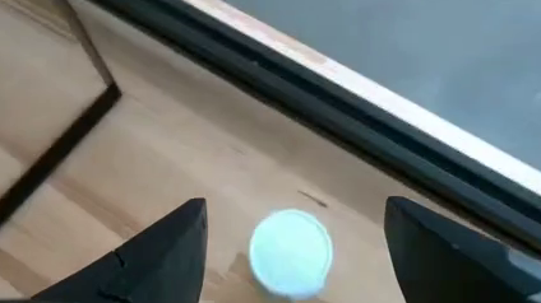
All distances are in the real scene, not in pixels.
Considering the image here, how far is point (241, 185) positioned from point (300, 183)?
28mm

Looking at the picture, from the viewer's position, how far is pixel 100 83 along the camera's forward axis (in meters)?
0.22

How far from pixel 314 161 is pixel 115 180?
98 millimetres

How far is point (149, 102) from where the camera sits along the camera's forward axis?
21.6 centimetres

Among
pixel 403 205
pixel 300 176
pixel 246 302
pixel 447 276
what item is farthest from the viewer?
pixel 300 176

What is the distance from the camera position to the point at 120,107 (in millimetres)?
215

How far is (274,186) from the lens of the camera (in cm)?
20.0

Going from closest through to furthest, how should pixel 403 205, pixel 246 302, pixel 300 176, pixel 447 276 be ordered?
pixel 447 276 < pixel 403 205 < pixel 246 302 < pixel 300 176

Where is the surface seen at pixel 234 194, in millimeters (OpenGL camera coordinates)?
(-17, -20, -198)

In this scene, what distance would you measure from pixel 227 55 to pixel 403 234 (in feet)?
0.47

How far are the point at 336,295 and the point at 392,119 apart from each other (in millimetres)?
84

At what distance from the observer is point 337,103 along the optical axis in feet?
0.66

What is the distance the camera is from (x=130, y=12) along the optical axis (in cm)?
22.7

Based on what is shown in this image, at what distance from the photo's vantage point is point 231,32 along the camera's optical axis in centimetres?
21.0

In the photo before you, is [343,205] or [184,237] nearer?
[184,237]

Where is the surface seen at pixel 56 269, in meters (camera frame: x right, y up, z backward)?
(-0.095, -0.053, -0.183)

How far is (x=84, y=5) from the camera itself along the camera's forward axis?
24.0cm

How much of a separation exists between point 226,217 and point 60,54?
0.13m

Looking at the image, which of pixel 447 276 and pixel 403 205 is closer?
pixel 447 276

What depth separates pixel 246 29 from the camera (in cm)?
21.5

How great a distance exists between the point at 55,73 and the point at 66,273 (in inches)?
4.25

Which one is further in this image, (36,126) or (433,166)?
(36,126)

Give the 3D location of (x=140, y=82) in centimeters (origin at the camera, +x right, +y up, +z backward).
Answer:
(-7.0, 3.7, -22.0)
